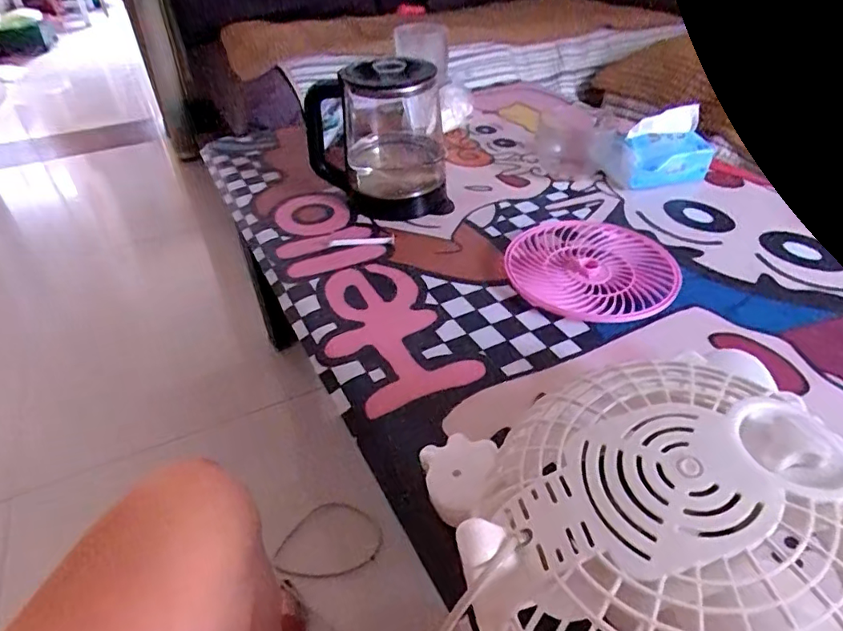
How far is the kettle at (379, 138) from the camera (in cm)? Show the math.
Edge pixels: (378, 58), (378, 219)
Real span: about 21.1 cm
Apparent span = 219 - 58 = 161 px
Focal length: about 530 px
Depth = focal length * real span / apparent span = 530 * 21.1 / 161 = 69.5 cm
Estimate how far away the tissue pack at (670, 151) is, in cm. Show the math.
Edge pixels: (631, 162), (716, 148)
Real span: about 11.8 cm
Apparent span = sqrt((716 - 631)^2 + (162 - 148)^2) = 86 px
Depth = focal length * real span / apparent span = 530 * 11.8 / 86 = 72.7 cm
